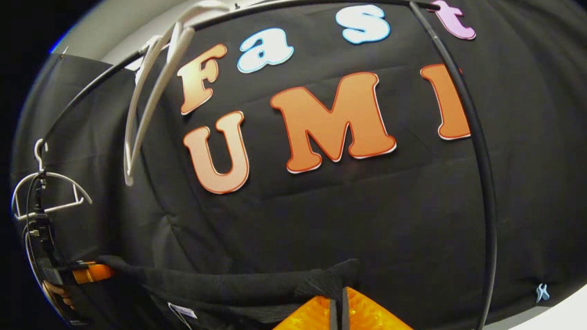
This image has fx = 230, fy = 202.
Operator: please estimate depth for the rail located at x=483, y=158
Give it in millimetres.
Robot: 217 mm
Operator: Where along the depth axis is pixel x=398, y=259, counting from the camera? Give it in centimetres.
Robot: 70.9 cm
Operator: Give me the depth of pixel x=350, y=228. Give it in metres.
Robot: 0.749 m
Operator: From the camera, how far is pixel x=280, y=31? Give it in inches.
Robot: 31.9 in
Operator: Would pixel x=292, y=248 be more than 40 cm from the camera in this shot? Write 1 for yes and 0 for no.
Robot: 1
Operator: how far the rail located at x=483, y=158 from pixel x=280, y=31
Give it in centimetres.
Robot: 94.7 cm
